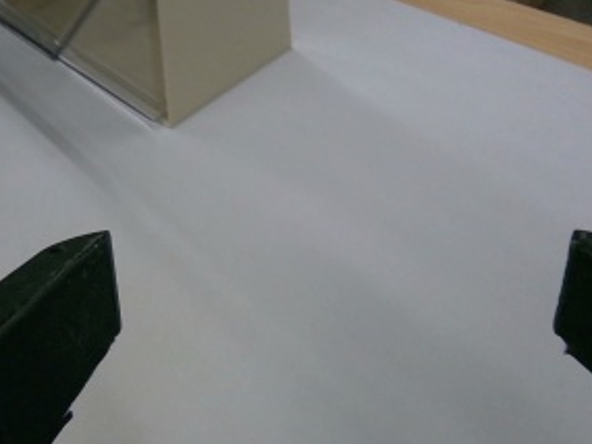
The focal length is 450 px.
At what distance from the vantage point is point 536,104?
0.307m

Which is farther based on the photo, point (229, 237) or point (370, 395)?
point (229, 237)

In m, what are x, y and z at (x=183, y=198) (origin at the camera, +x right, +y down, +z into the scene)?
(-0.068, -0.015, 0.274)

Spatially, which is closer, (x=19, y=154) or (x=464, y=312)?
(x=464, y=312)

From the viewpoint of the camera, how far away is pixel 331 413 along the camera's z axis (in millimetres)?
194

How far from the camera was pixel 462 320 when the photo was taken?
0.215m

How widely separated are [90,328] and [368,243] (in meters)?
0.182

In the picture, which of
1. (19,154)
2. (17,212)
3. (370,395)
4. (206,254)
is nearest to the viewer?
(370,395)

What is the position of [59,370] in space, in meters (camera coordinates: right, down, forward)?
(-0.038, 0.024, 0.071)

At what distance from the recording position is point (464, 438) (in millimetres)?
185

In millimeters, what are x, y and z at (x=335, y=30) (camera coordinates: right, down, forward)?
(34, -164, 381)

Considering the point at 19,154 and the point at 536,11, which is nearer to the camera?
the point at 19,154

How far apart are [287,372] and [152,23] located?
22.2 centimetres

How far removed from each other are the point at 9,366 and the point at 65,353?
13mm

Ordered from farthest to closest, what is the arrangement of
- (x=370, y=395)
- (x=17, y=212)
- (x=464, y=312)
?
(x=17, y=212), (x=464, y=312), (x=370, y=395)

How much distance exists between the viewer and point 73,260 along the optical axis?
3.00 inches

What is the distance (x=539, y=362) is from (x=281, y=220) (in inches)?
5.68

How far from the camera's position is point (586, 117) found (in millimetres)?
296

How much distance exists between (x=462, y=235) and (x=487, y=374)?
0.247ft

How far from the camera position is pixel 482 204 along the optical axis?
257mm

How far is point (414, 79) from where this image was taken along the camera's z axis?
0.331 m

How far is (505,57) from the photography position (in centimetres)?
34.2

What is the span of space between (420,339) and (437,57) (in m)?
0.234
